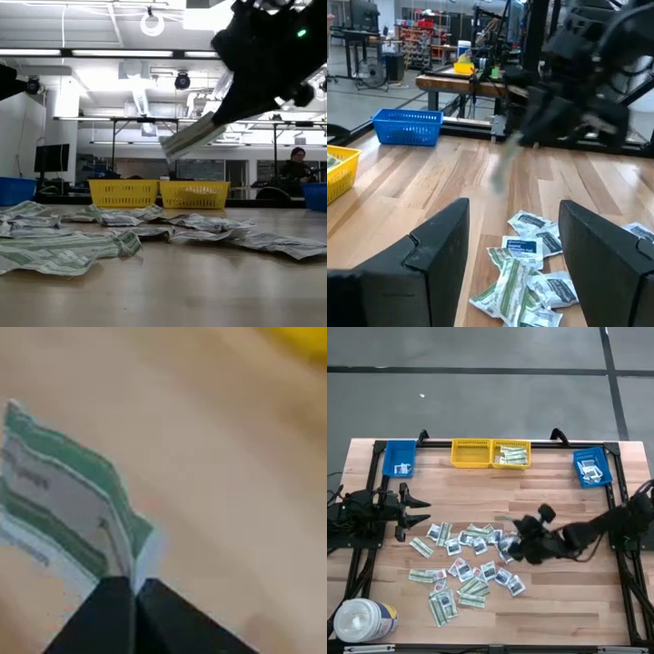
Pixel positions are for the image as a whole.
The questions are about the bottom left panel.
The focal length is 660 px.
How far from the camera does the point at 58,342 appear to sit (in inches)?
13.54

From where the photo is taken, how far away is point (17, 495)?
12.4 cm

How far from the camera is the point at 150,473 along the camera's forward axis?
30.1cm

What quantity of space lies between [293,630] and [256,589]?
2.1 cm

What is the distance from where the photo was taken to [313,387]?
368 millimetres

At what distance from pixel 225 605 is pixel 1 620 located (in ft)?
0.288

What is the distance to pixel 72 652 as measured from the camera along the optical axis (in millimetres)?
76

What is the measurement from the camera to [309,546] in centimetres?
29.5

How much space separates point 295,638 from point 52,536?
16.3 cm

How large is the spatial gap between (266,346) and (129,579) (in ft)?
0.980

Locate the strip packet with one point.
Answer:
(113,563)

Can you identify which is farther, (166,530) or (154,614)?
(166,530)

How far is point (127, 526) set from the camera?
114 mm

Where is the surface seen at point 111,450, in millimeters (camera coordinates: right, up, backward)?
(-25, 18, -304)

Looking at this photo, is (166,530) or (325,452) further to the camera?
(325,452)

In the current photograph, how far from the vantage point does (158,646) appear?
0.082 meters

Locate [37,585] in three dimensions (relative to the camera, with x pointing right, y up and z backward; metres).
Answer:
(-0.048, -0.036, -0.249)
